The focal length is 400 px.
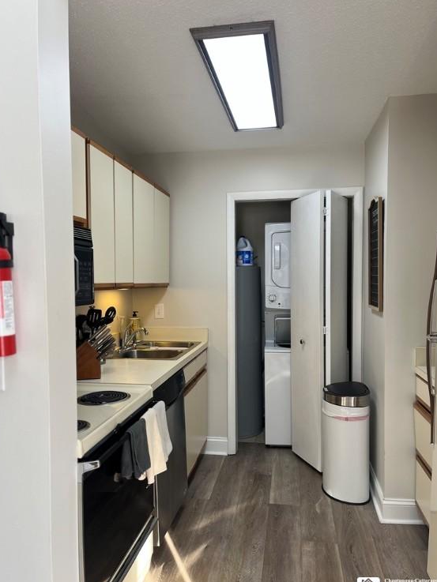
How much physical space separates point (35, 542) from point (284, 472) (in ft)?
7.31

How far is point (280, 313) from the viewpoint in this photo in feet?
12.5

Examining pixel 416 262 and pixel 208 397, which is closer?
pixel 416 262

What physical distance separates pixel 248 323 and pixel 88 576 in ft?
8.30

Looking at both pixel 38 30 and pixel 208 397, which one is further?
pixel 208 397

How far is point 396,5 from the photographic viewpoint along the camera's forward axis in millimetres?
1533

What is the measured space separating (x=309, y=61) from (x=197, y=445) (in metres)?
2.47

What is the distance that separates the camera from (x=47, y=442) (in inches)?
42.0

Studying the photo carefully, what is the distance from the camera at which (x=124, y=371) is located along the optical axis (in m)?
2.19

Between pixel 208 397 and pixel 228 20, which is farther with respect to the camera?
pixel 208 397

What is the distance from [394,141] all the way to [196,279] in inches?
68.3

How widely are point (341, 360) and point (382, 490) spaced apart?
0.96 metres

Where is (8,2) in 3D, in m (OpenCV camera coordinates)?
(-0.55, -0.76, 1.07)

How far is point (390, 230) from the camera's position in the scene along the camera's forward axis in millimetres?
2322

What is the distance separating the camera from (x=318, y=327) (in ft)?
9.59

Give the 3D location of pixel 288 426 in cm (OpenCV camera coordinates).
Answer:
(59, 115, 338)

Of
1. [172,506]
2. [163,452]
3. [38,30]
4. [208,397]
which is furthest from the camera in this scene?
[208,397]

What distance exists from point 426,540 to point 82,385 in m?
2.00

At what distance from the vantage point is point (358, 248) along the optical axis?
3015 millimetres

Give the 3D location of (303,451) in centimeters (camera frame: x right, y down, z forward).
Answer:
(66, 125, 312)

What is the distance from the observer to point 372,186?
276cm

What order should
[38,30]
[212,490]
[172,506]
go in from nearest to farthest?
[38,30] → [172,506] → [212,490]

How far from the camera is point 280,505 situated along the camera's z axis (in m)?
2.51
